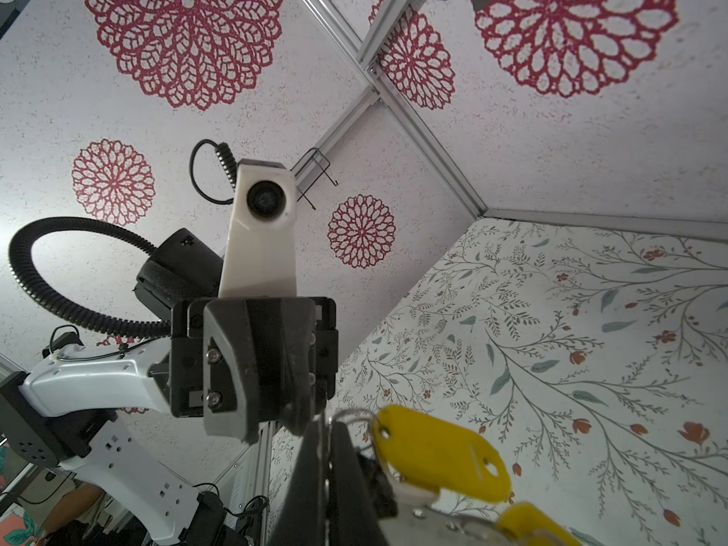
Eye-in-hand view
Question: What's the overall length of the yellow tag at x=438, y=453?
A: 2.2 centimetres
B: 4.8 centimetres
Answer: B

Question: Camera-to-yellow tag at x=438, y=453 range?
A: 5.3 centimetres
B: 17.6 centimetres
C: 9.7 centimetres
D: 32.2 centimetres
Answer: C

